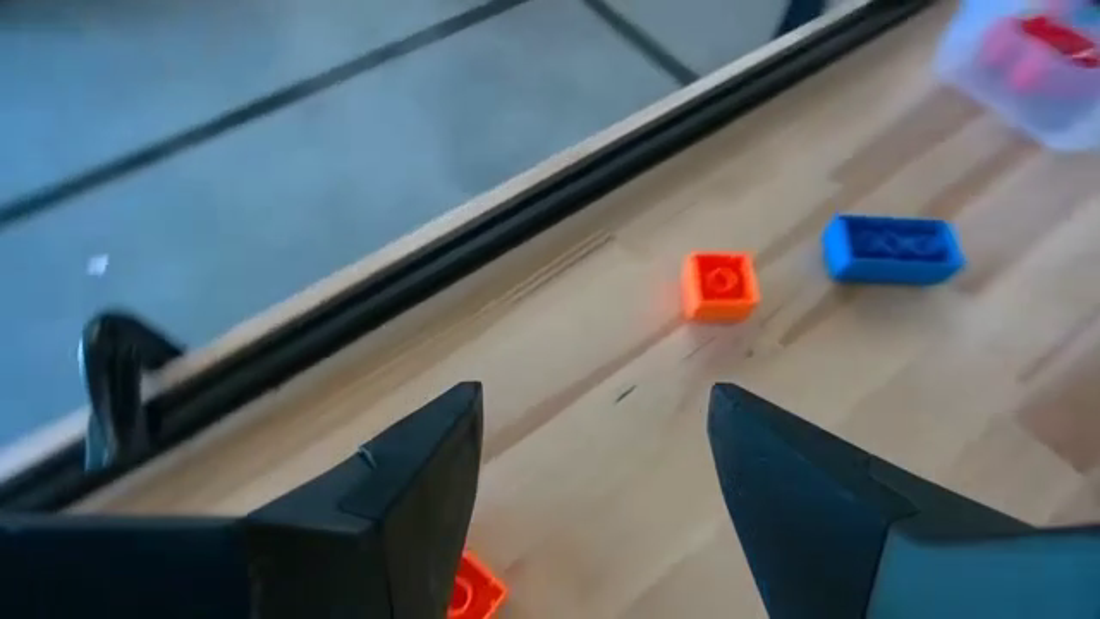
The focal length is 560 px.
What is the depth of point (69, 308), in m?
1.242
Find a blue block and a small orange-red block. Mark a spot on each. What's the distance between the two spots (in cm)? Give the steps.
Blue block: pixel (891, 248), depth ≈ 30.6 cm
Small orange-red block: pixel (721, 284), depth ≈ 29.5 cm
Offset in the image plane ≈ 10.0 cm
Depth offset = 30.6 − 29.5 = 1.1 cm
Straight-line distance = √(offset in the image plane² + depth offset²) = √(10.0² + 1.1²) = 10.1 cm
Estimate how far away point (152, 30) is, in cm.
170.4
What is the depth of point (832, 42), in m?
0.406
